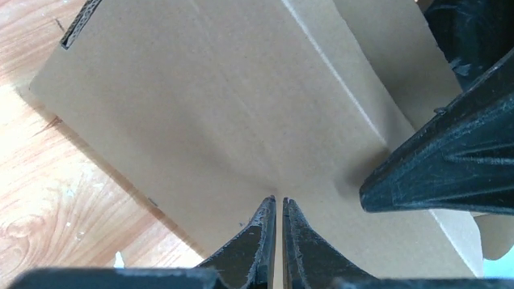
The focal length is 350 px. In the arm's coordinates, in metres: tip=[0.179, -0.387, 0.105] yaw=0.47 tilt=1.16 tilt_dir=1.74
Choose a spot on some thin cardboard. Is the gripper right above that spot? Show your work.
Thin cardboard: at (212, 82)
Where the gripper would land: (238, 209)
Error right in the picture ≈ -0.036 m
Error up in the picture ≈ 0.043 m
Picture right, in the arm's axes = (cos(yaw), sin(yaw)) = (cos(0.47), sin(0.47)) = (0.892, 0.453)
Picture up, in the arm's axes = (-sin(yaw), cos(yaw)) = (-0.453, 0.892)
Move = error right × picture right + error up × picture up = -0.036 × (0.892, 0.453) + 0.043 × (-0.453, 0.892) = (-0.052, 0.022) m
New position = tip + move = (0.179, -0.387) + (-0.052, 0.022) = (0.127, -0.365) m
Length of the move = √((-0.052)² + 0.022²) = 0.056 m
Lined up (within 0.02 m)? 0.056 ≥ 0.02, so no
